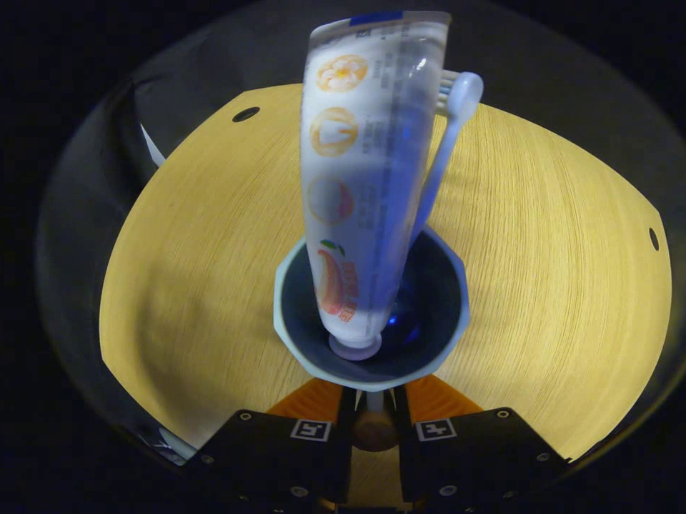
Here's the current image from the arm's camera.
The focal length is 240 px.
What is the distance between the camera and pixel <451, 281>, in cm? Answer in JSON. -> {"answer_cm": 8.8}
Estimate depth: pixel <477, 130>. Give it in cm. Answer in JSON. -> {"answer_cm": 21.7}
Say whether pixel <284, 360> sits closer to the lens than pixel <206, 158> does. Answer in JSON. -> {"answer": true}
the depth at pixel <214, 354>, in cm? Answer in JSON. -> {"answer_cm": 17.4}
